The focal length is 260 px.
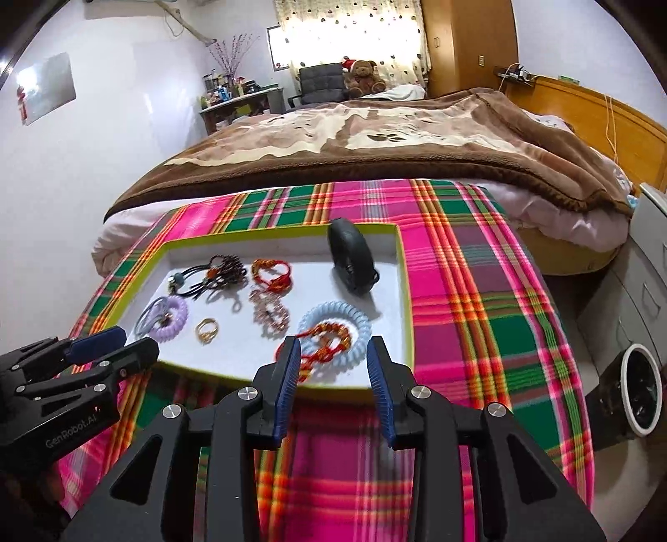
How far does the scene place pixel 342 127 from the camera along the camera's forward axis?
962 millimetres

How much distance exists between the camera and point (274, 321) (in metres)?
0.200

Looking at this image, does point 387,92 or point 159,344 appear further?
point 387,92

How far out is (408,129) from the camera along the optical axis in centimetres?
84.9

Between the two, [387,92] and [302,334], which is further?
[387,92]

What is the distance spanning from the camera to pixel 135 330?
21.1 centimetres

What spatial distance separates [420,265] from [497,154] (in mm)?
410

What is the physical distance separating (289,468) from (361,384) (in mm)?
73

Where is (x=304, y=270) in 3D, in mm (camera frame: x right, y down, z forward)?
(-26, -9, 242)

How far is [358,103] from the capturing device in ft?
4.552

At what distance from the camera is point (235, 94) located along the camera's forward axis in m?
1.943

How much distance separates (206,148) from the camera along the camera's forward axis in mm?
866

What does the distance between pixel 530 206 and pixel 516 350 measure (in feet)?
1.445

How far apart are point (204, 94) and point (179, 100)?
42.7 cm

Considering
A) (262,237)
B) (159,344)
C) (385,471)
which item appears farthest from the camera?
(262,237)

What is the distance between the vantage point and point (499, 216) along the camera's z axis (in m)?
0.262

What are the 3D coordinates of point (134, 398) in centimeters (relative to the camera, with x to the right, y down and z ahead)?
(-17.5, 10.5, 15.9)

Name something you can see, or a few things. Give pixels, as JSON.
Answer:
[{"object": "light-blue coil tie", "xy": [362, 332]}, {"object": "clear hair clip", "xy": [269, 313]}, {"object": "black smart band", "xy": [350, 260]}, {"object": "red knotted bracelet", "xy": [326, 342]}, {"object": "gold ring", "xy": [206, 329]}, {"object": "purple coil hair tie", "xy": [168, 319]}]
